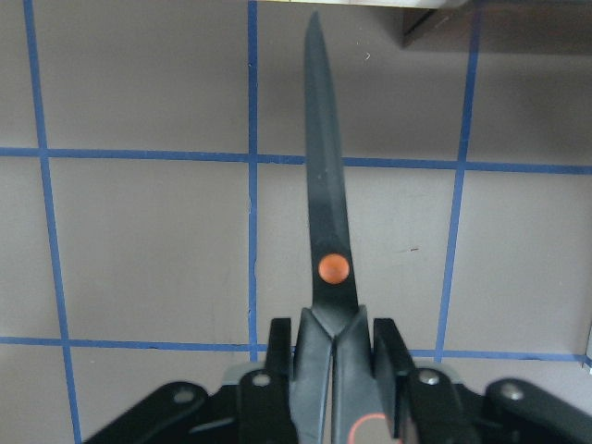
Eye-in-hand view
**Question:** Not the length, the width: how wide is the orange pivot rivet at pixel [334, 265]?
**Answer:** The orange pivot rivet at pixel [334, 265] is approximately 11 mm in width.

